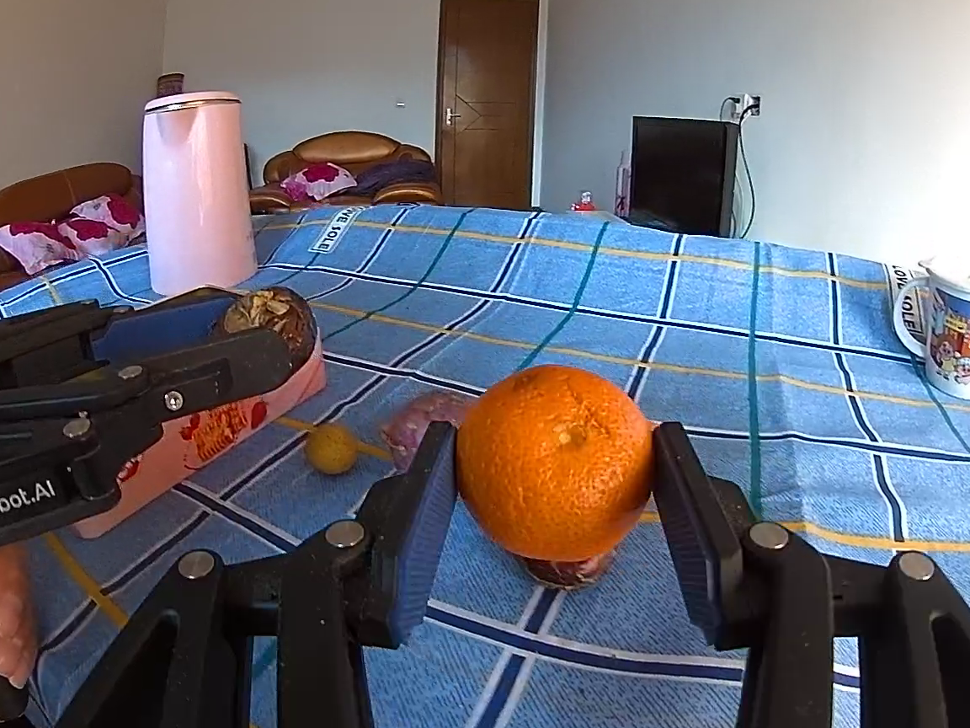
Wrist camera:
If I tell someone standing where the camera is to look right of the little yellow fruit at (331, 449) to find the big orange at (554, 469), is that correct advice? yes
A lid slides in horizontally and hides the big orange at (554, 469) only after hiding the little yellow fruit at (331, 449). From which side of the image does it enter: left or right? left
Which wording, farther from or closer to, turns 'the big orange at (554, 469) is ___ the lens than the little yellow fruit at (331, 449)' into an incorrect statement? farther from
